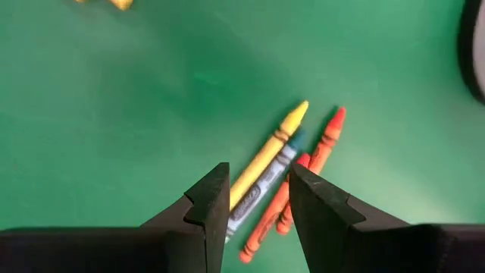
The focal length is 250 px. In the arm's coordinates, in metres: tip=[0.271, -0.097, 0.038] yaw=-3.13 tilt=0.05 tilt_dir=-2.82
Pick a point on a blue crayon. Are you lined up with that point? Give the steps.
Blue crayon: pixel (273, 173)
Where the gripper would land: (253, 139)
Error right in the image: about 0.013 m
Error up in the image: about -0.020 m
Image right, in the arm's axes = (cos(yaw), sin(yaw)) = (cos(-3.13), sin(-3.13)) = (-1.000, -0.012)
Image up, in the arm's axes = (-sin(yaw), cos(yaw)) = (0.012, -1.000)
Move = error right * image right + error up * image up = 0.013 * (-1.000, -0.012) + (-0.020) * (0.012, -1.000) = (-0.013, 0.020) m
New position = tip + move = (0.271, -0.097) + (-0.013, 0.020) = (0.258, -0.077) m
Length of the move = sqrt((-0.013)^2 + 0.020^2) = 0.024 m
Lined up (within 0.02 m)? 0.024 >= 0.02, so no
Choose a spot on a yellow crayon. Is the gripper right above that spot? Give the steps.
Yellow crayon: pixel (290, 124)
Where the gripper would land: (253, 139)
Error right in the image: about 0.021 m
Error up in the image: about 0.011 m
Image right, in the arm's axes = (cos(yaw), sin(yaw)) = (cos(-3.13), sin(-3.13)) = (-1.000, -0.012)
Image up, in the arm's axes = (-sin(yaw), cos(yaw)) = (0.012, -1.000)
Move = error right * image right + error up * image up = 0.021 * (-1.000, -0.012) + 0.011 * (0.012, -1.000) = (-0.021, -0.011) m
New position = tip + move = (0.271, -0.097) + (-0.021, -0.011) = (0.250, -0.108) m
Length of the move = sqrt((-0.021)^2 + (-0.011)^2) = 0.024 m
Lined up (within 0.02 m)? 0.024 >= 0.02, so no
